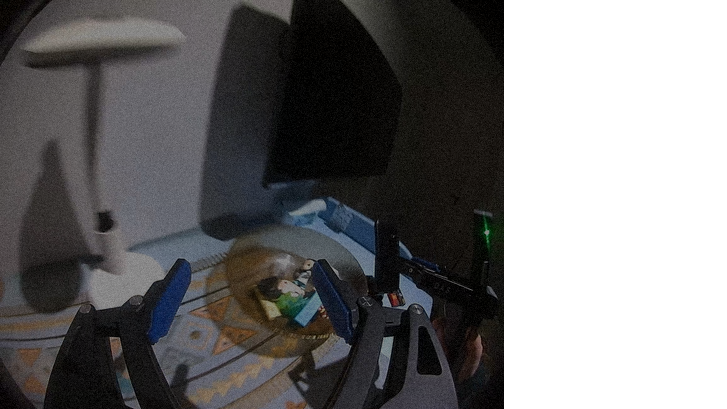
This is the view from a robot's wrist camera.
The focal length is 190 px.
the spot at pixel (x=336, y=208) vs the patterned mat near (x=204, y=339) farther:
The spot at pixel (x=336, y=208)
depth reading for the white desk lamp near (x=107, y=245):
10.0 in
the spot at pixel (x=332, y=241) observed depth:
15.7 in
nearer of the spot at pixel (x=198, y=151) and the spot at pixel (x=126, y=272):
The spot at pixel (x=126, y=272)
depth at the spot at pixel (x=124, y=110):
9.4 in
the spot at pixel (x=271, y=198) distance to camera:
22.4 in
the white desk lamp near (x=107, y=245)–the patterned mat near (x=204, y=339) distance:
8.6 in
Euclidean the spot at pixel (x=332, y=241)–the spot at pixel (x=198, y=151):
13.6 in
